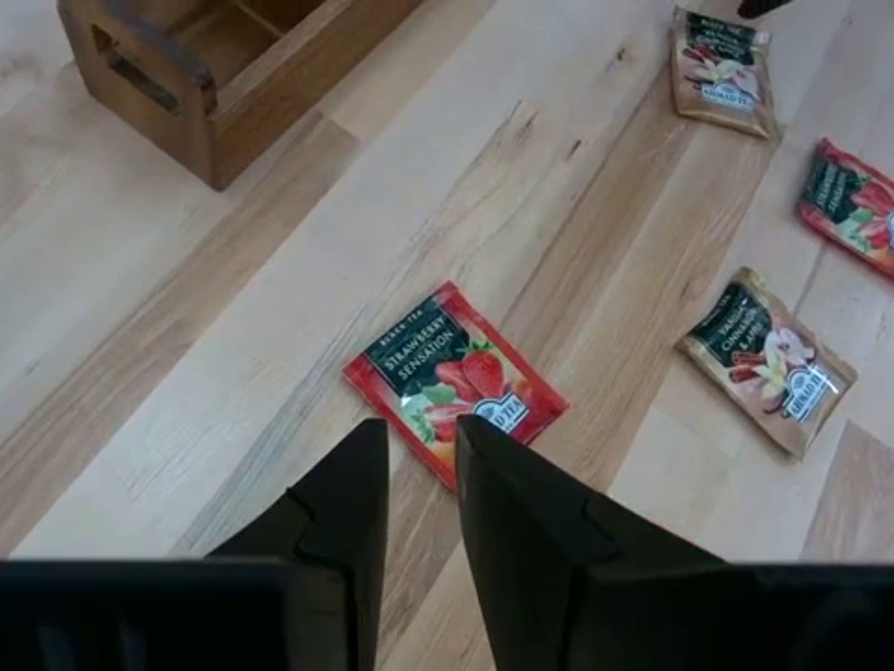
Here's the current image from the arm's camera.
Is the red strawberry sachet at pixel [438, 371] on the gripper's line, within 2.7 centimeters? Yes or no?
No.
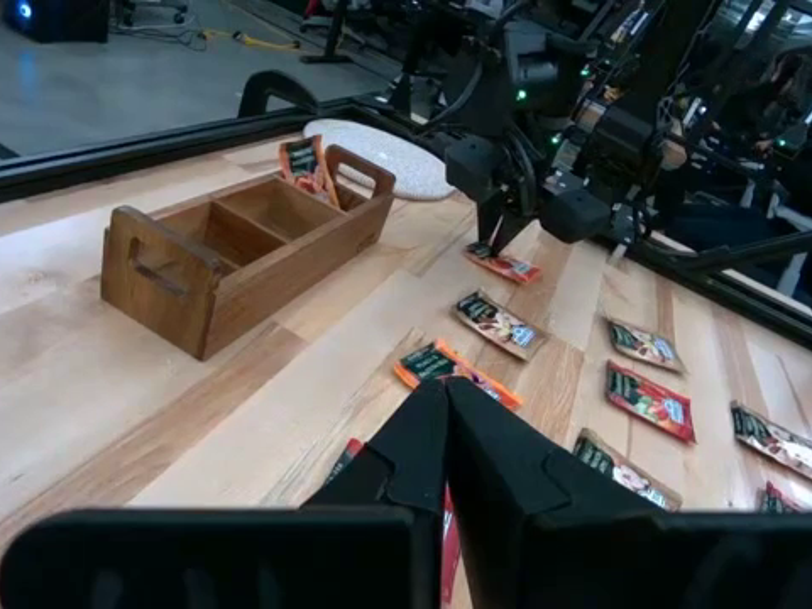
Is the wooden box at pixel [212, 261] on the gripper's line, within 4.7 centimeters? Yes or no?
No.
